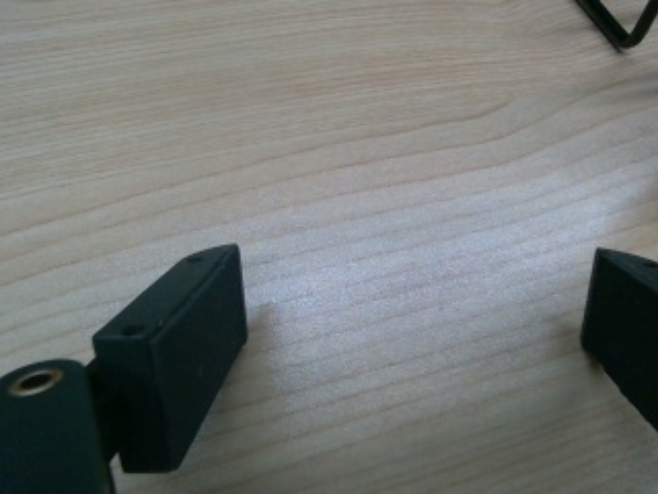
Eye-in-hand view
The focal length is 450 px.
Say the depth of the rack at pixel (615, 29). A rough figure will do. 14cm
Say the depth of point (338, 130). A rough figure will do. 13cm
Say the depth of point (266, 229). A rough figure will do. 12cm
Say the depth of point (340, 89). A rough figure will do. 14cm
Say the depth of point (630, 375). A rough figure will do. 7cm
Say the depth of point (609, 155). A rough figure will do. 12cm
